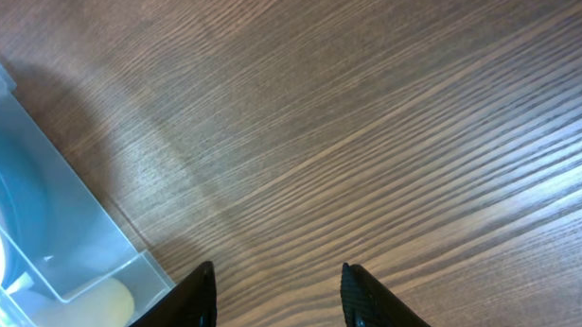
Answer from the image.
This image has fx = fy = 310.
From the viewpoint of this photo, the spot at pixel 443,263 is 265 mm away.
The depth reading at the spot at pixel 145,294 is 315 mm.
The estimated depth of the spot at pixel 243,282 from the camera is 300 mm.
